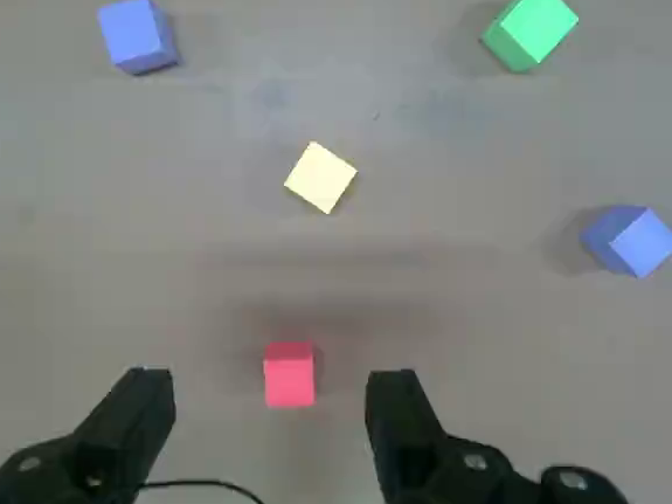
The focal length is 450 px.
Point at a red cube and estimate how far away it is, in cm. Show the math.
Pixel: (289, 374)
Opposite edges: (289, 342), (289, 407)
Apparent size = 407 - 342 = 65 px
Real size ≈ 8.1 cm
Depth = focal length * real size / apparent size = 450 * 8.1 / 65 = 56.1 cm
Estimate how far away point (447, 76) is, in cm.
54.8
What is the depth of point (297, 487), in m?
0.644
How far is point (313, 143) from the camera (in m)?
0.508
